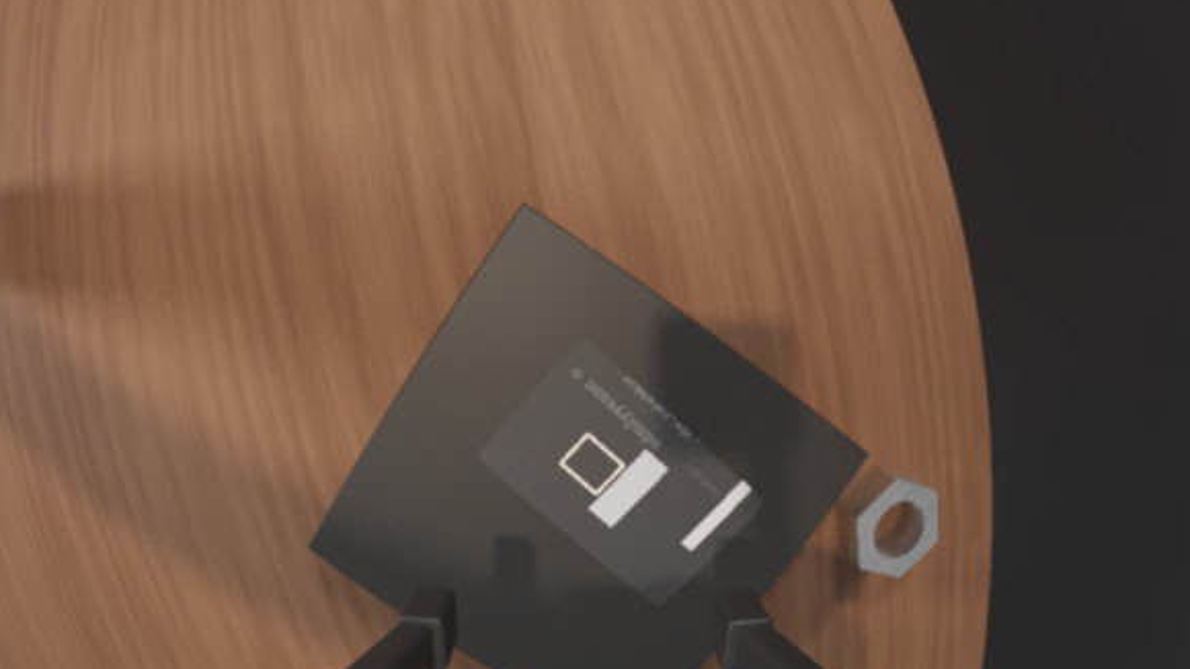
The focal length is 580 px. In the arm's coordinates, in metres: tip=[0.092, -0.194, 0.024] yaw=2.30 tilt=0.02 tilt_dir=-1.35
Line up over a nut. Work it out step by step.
Nut: at (905, 530)
Spot straight below the gripper: (584, 531)
Offset right in the image ≈ 0.137 m
Offset up in the image ≈ -0.012 m
Image right, in the arm's axes = (cos(yaw), sin(yaw)) = (cos(2.30), sin(2.30)) = (-0.666, 0.746)
Image up, in the arm's axes = (-sin(yaw), cos(yaw)) = (-0.746, -0.666)
Move = offset right * image right + offset up * image up = 0.137 * (-0.666, 0.746) + (-0.012) * (-0.746, -0.666) = (-0.082, 0.110) m
Target = tip + move = (0.092, -0.194) + (-0.082, 0.110) = (0.010, -0.084) m
Length of the move = sqrt((-0.082)^2 + 0.110^2) = 0.137 m
Lined up before the move (within 0.02 m)? 0.137 >= 0.02, so no
